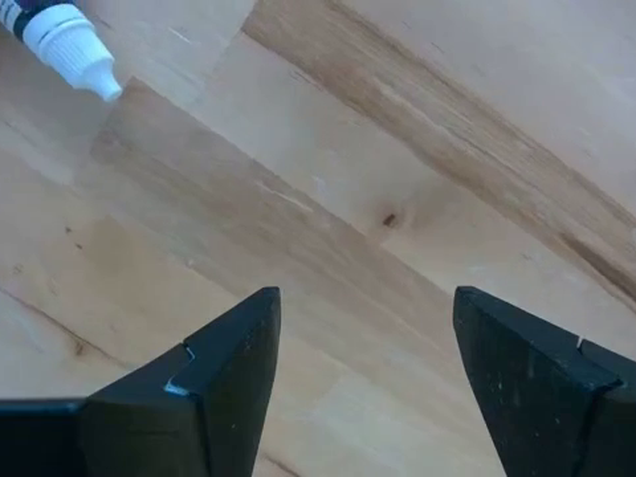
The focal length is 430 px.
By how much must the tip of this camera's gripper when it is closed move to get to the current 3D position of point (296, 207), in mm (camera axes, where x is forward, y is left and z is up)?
(37, 22, 29)

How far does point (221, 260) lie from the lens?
150 millimetres

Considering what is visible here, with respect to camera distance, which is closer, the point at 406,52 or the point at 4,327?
the point at 406,52

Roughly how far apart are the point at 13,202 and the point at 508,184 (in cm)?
16.5

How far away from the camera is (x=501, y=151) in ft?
0.46

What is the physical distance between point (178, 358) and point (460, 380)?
123mm

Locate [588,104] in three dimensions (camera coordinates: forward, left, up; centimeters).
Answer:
(13.6, -8.9, 4.4)

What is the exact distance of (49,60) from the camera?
0.405 ft

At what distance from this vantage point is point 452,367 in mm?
159

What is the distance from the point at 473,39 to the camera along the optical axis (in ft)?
0.43

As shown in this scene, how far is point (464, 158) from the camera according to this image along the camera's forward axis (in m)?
0.14

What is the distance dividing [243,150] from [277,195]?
18 millimetres

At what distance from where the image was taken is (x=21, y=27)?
119mm

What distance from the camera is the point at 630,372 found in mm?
61

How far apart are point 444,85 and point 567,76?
4.0 centimetres

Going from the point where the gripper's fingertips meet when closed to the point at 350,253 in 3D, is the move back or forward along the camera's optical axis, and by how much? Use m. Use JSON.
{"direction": "forward", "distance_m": 0.041}

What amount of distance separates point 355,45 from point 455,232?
0.07m

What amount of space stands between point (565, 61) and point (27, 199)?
18.1cm

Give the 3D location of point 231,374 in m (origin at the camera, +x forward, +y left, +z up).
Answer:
(0.071, 0.014, -0.022)

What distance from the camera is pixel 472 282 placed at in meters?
0.15

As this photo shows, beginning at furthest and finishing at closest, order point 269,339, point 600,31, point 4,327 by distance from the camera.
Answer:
point 4,327, point 600,31, point 269,339

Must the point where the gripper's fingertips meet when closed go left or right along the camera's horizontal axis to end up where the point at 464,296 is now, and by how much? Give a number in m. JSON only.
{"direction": "right", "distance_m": 0.019}

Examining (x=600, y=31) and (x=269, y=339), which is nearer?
(x=269, y=339)

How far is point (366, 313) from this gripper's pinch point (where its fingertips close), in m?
0.05

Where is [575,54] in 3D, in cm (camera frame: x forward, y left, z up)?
(13.3, -8.2, 5.8)

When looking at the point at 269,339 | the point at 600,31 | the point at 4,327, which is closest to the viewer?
the point at 269,339
